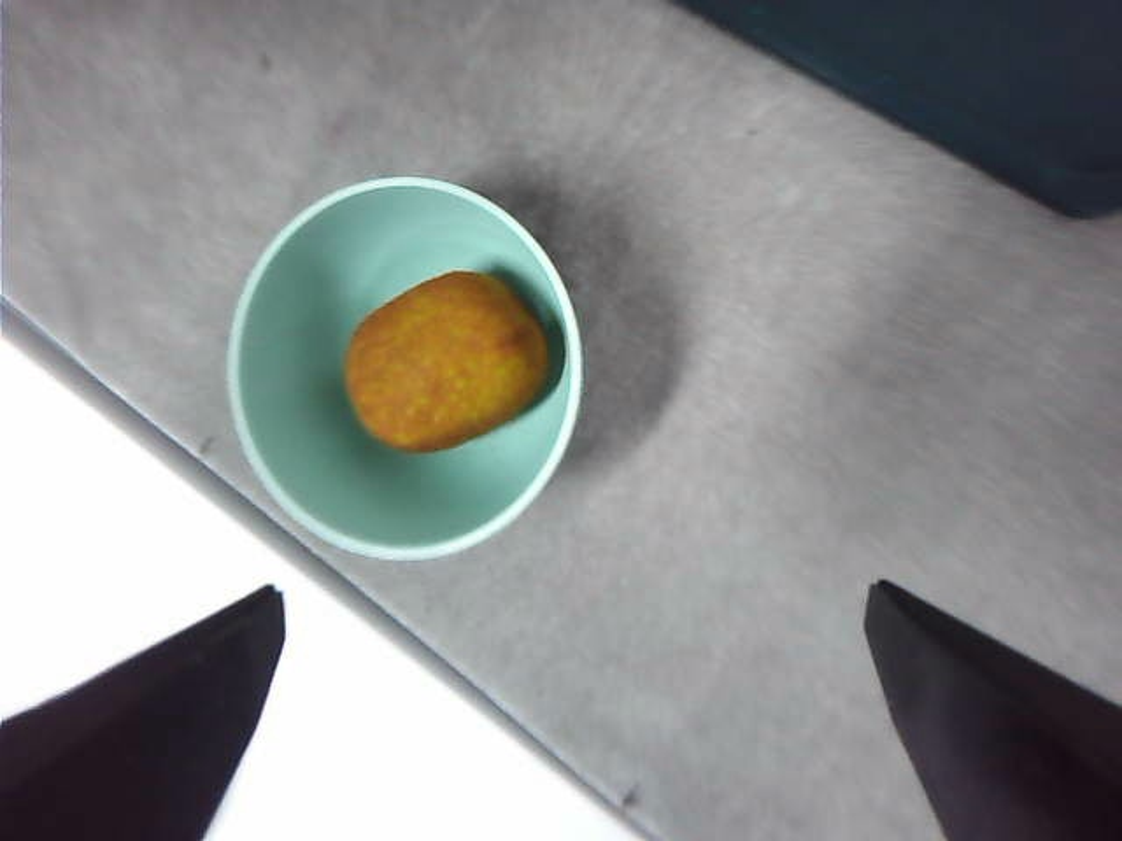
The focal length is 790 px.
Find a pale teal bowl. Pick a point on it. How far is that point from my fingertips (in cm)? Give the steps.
Where the fingertips would meet: pixel (581, 608), depth: about 12.3 cm
Pale teal bowl: pixel (383, 235), depth: about 27.2 cm
Ahead = object depth - fingertip depth = 27.2 - 12.3 = 14.9 cm
Right of the fingertips: about -6.7 cm
Down from the fingertips: about -9.2 cm
Total distance = sqrt(ahead^2 + right^2 + down^2) = sqrt(14.9^2 + (-6.7)^2 + (-9.2)^2) = 18.7 cm
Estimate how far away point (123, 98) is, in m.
0.337
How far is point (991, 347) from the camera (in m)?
0.258
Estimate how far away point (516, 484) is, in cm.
25.8
